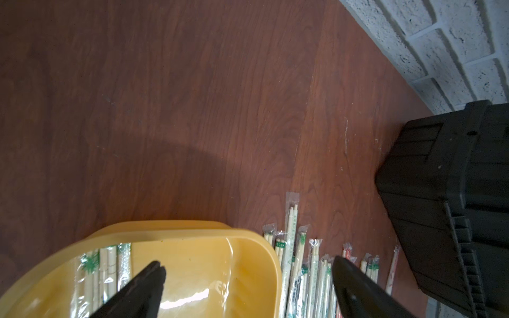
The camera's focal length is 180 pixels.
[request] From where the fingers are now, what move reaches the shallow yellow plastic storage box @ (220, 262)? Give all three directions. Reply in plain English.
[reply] 0.033 m to the left, 0.086 m down and 0.061 m forward in the gripper frame.
